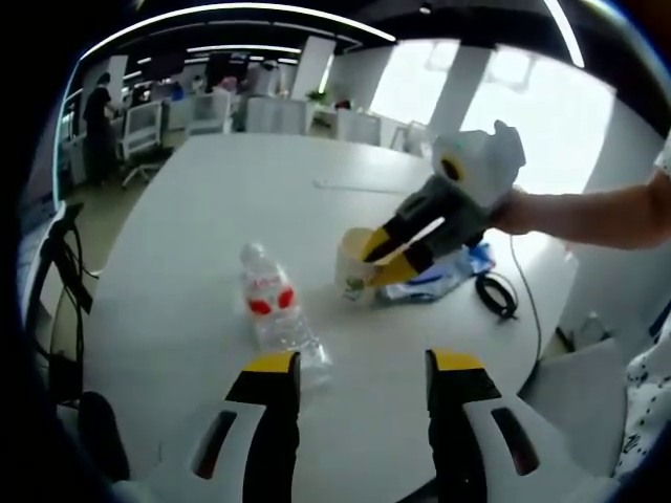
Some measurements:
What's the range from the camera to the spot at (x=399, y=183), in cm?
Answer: The depth is 71.4 centimetres.
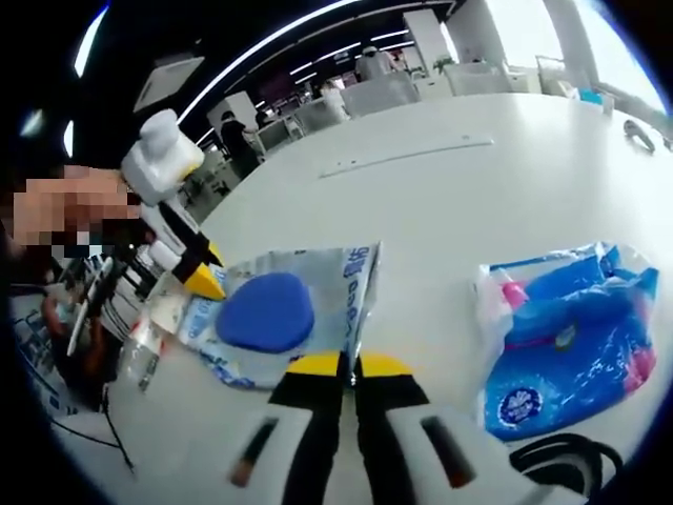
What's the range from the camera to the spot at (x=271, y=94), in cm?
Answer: The depth is 268.3 centimetres.
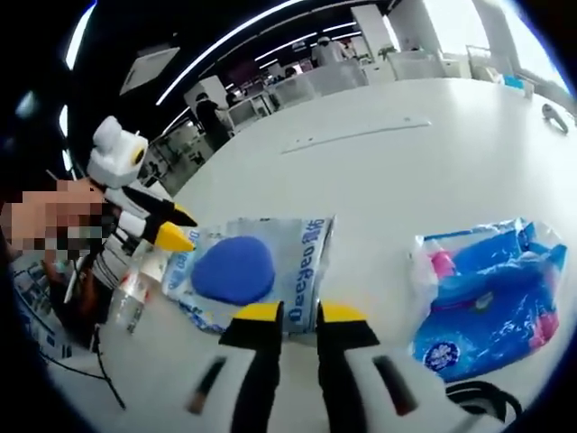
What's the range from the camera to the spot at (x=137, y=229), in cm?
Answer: The depth is 15.1 centimetres.
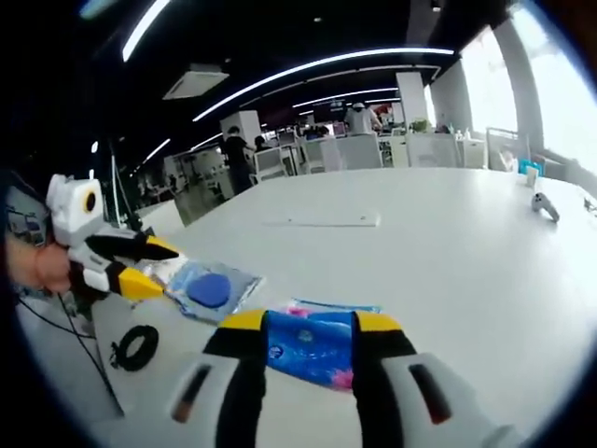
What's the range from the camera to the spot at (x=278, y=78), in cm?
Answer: The depth is 380.1 centimetres.
